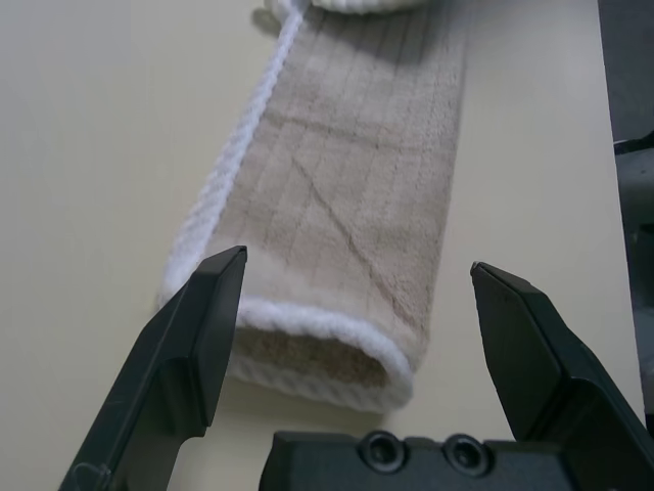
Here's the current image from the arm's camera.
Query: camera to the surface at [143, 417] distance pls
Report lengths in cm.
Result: 6.9 cm
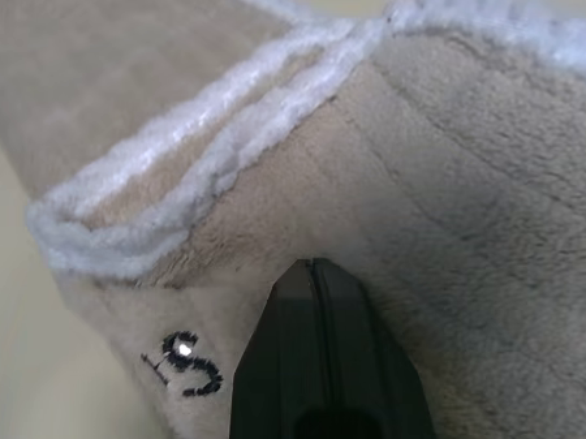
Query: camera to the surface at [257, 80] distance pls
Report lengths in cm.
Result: 15.7 cm
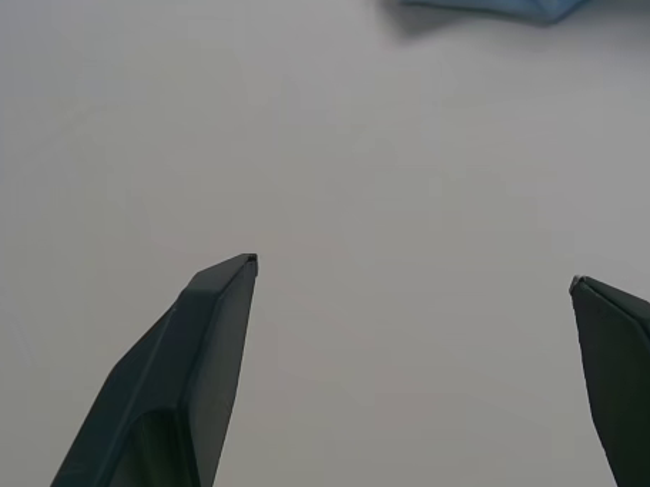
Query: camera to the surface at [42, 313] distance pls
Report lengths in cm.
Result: 33.0 cm
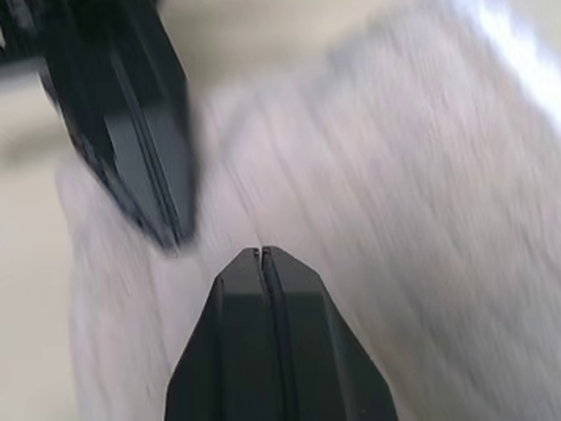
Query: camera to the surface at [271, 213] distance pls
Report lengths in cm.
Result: 18.4 cm
